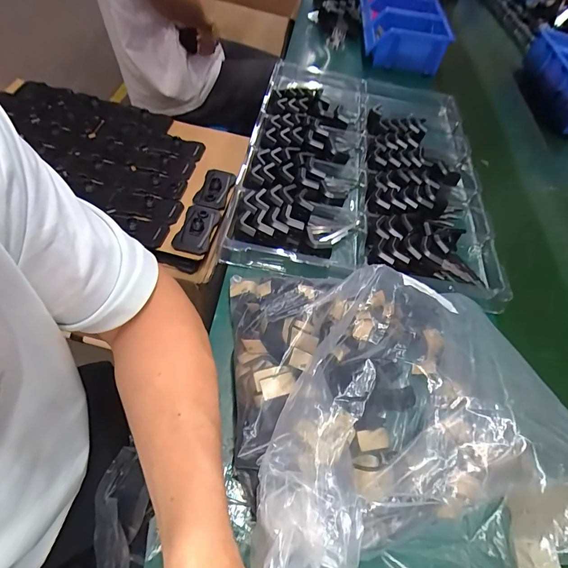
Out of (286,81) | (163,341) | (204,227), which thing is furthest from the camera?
(286,81)

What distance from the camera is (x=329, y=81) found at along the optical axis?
0.737 m

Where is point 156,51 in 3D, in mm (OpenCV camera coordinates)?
(-315, -575, 900)

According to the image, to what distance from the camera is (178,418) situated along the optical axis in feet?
0.886

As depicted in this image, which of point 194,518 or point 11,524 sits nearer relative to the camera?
point 194,518

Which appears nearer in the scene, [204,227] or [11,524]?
[11,524]

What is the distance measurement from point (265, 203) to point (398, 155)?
242 millimetres

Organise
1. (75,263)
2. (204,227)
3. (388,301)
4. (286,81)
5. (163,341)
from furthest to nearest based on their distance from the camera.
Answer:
(286,81) → (204,227) → (388,301) → (163,341) → (75,263)

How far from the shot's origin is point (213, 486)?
0.245 m

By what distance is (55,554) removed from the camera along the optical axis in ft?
1.256

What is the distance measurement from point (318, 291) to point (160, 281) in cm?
15.4

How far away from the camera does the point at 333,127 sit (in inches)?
23.55

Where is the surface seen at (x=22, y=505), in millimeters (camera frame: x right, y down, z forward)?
(-229, 195, 319)

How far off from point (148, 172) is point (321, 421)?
59.9cm

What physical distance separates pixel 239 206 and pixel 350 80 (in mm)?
427

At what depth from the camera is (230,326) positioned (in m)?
0.401

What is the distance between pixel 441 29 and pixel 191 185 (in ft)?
2.112

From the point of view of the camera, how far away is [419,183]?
51.6 cm

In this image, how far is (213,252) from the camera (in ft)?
2.084

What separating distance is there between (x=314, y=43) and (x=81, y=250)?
0.817m

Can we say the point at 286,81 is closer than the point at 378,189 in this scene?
No

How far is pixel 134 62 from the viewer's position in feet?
2.872

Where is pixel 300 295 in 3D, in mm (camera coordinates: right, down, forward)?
(17, 12, 366)
